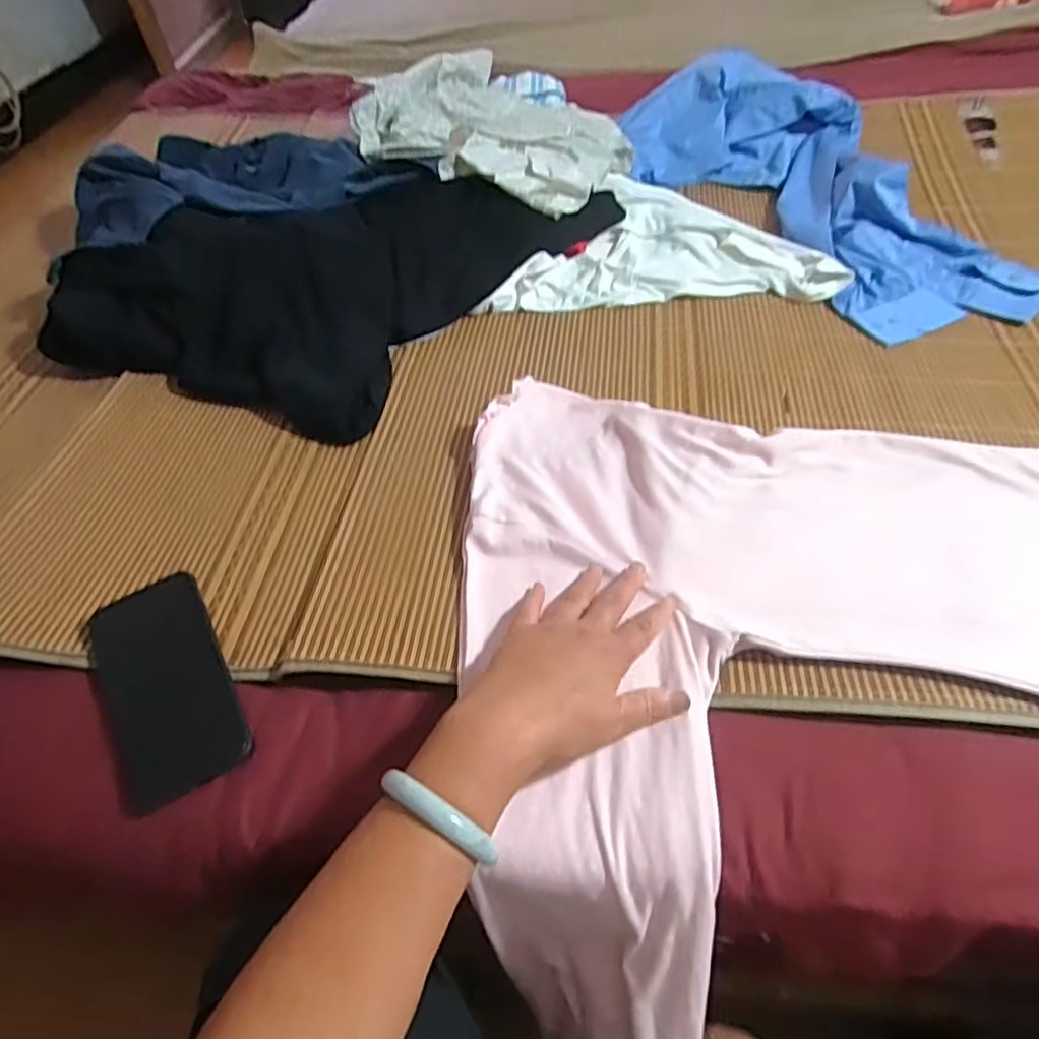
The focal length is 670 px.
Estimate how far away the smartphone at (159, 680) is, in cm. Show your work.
Opposite edges: (125, 595), (195, 790)
Physical span across the view: about 14.6 cm
Apparent span = sqrt((195 - 125)^2 + (790 - 595)^2) = 207 px
Depth = focal length * physical span / apparent span = 670 * 14.6 / 207 = 47.3 cm
